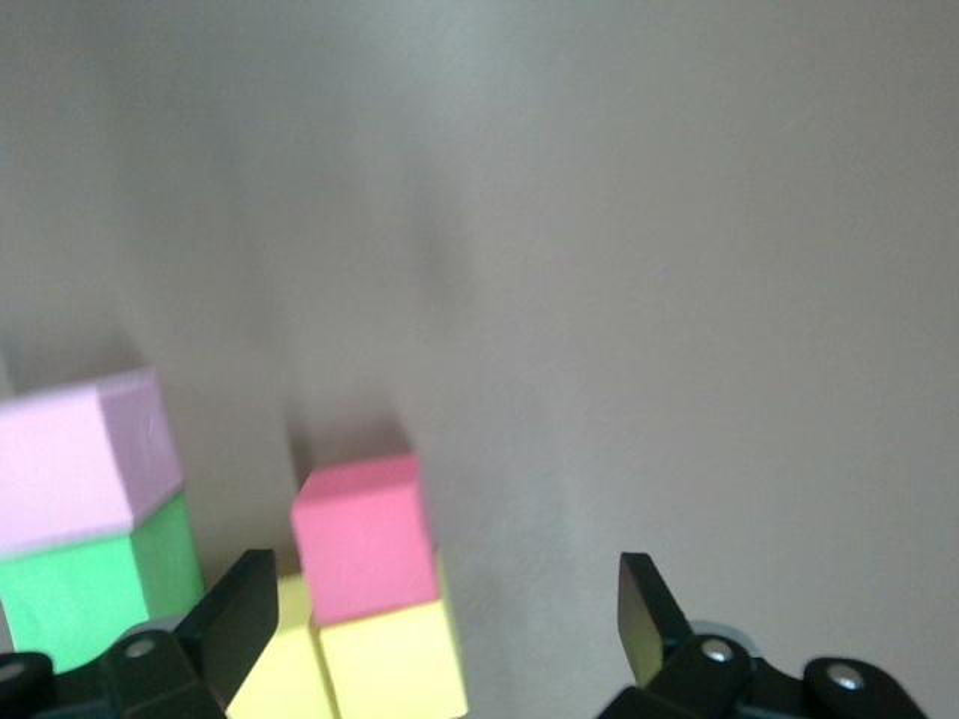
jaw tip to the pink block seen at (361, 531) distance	114mm
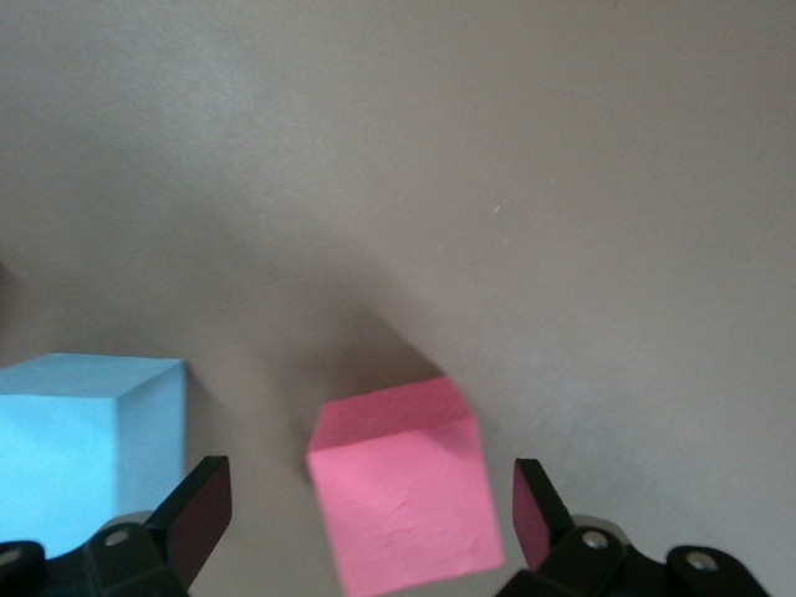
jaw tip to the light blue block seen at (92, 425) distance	96mm
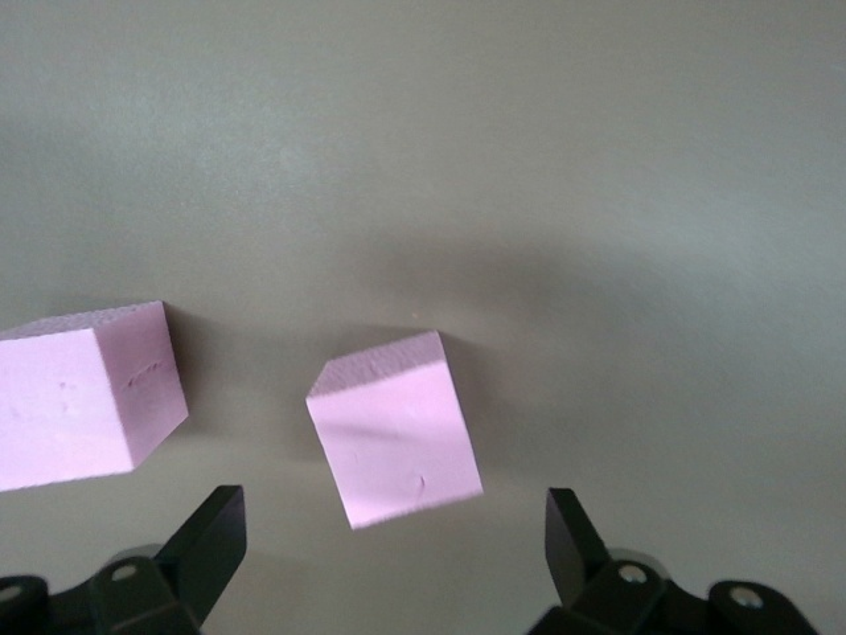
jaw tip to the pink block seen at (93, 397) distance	135mm
